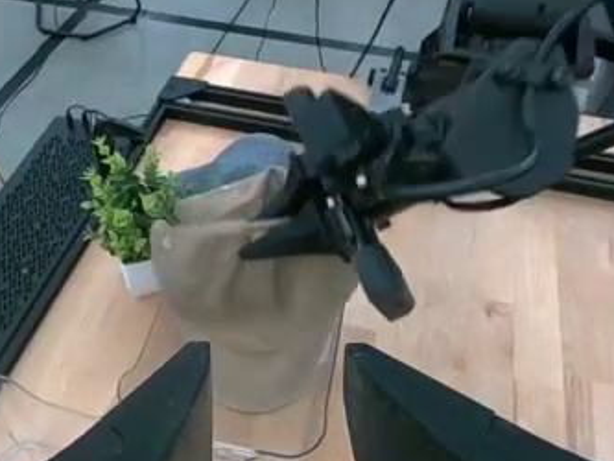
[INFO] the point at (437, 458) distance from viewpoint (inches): 2.8
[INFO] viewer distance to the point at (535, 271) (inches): 29.3
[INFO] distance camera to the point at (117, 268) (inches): 26.5
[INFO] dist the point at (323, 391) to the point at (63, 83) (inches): 85.6
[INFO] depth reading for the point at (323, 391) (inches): 23.6
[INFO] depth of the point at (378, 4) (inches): 117.9
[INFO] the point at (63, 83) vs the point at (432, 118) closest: point at (432, 118)
